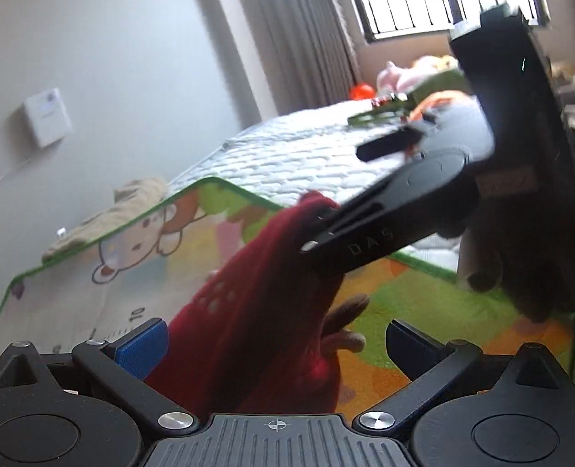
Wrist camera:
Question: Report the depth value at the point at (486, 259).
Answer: 17.4cm

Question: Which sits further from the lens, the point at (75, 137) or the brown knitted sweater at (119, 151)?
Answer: I can't spot any brown knitted sweater.

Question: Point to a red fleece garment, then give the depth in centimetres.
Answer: (257, 316), 15.7cm

